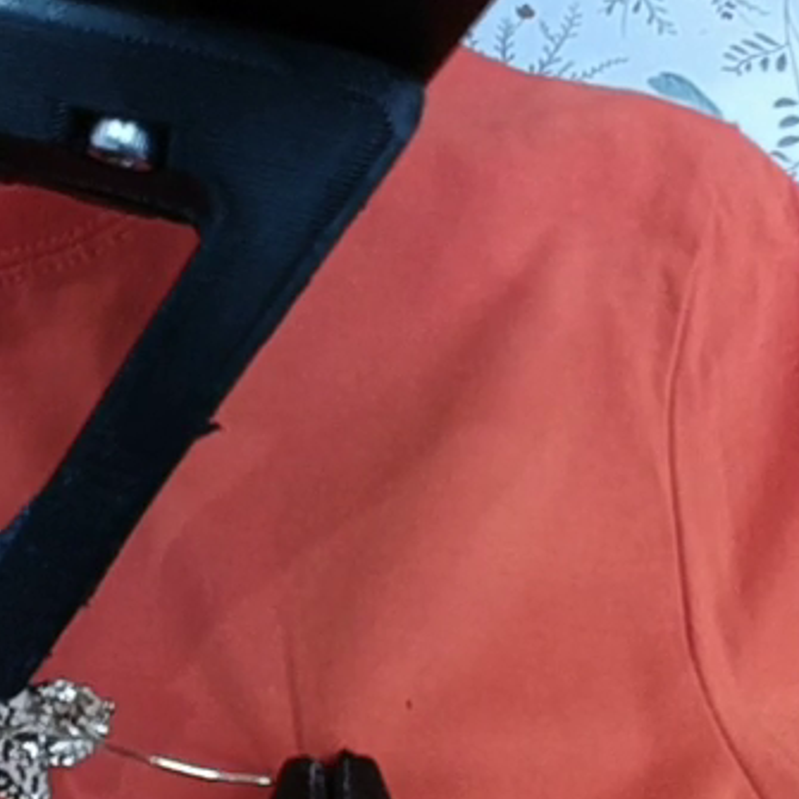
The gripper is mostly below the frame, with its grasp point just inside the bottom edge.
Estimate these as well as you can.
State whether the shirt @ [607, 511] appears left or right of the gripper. right
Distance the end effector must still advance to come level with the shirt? 2.1 inches
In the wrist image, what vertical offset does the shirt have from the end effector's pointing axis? 0.2 inches up
